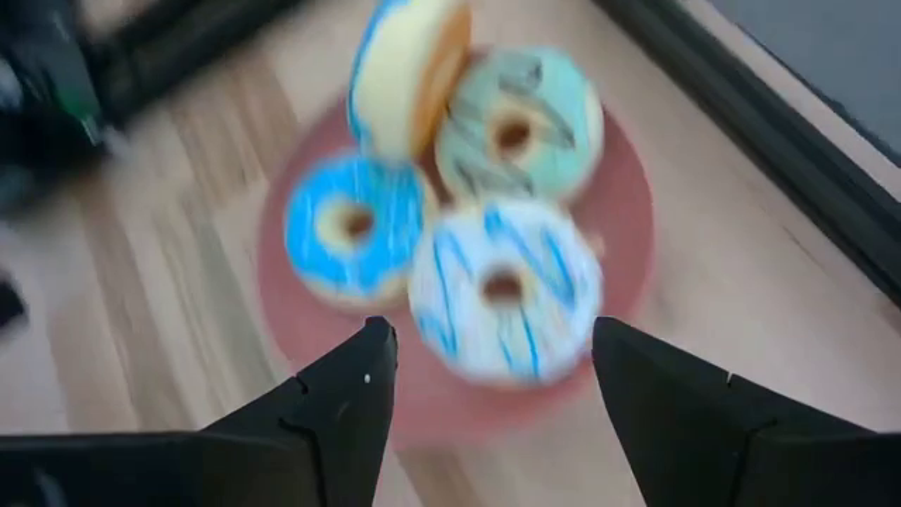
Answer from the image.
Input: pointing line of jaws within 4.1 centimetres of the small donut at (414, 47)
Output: No
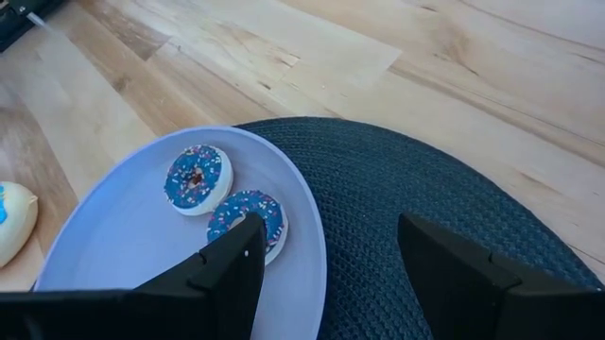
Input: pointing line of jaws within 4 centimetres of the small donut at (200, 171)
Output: No
